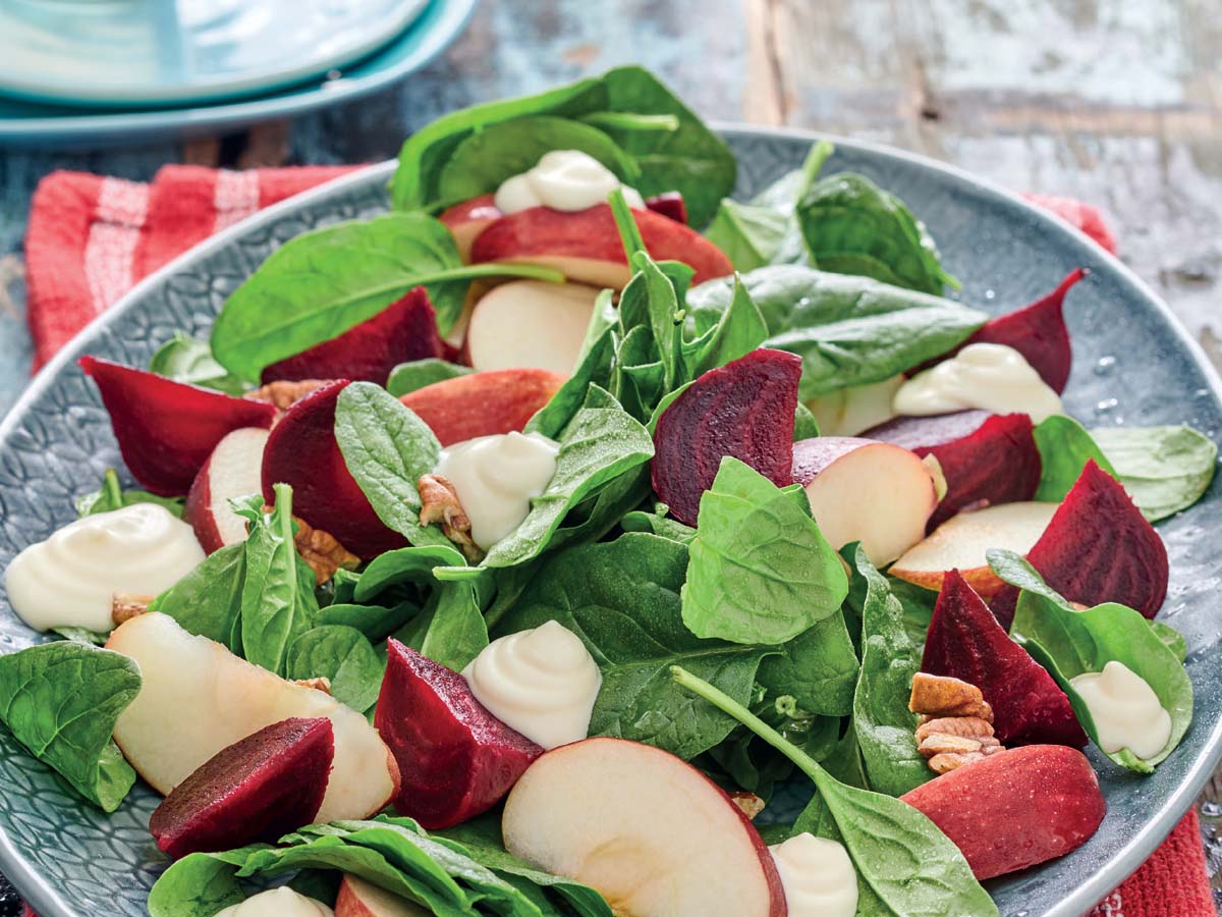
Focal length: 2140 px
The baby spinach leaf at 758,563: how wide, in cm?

It measures about 4.3 cm.

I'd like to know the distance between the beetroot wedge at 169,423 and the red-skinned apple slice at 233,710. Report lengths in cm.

About 11.4 cm apart.

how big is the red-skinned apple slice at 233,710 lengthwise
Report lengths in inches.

Approximately 2.9 in.

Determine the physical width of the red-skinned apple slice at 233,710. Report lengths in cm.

roughly 3.5 cm

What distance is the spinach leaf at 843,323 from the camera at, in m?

Roughly 0.591 m.

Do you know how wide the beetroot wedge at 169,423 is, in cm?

Around 2.9 cm across.

